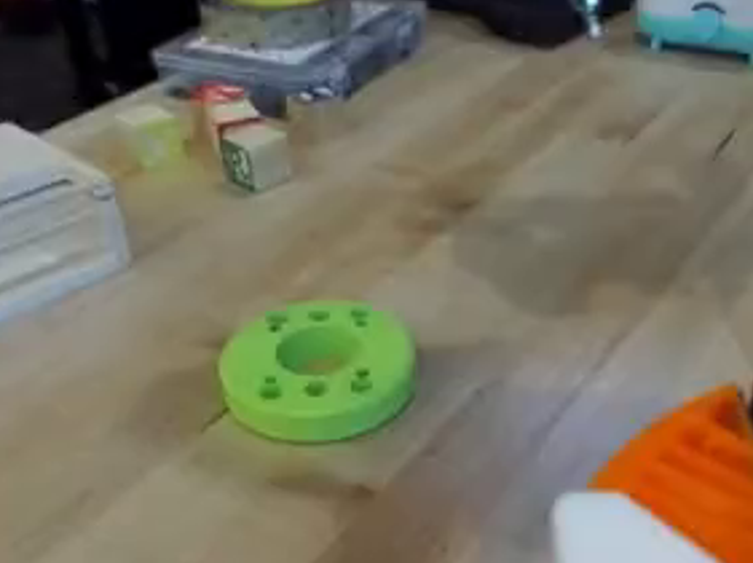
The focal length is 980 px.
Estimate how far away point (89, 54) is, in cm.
274.0
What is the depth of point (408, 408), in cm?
44.3
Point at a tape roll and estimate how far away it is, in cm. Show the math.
Pixel: (269, 12)
Edge pixels: (202, 9), (349, 9)
Size in pixels = 349 - 202 = 147 px
Real size ~ 10.6 cm
Depth = focal length * real size / size in pixels = 980 * 10.6 / 147 = 70.7 cm
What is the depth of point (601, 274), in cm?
53.8
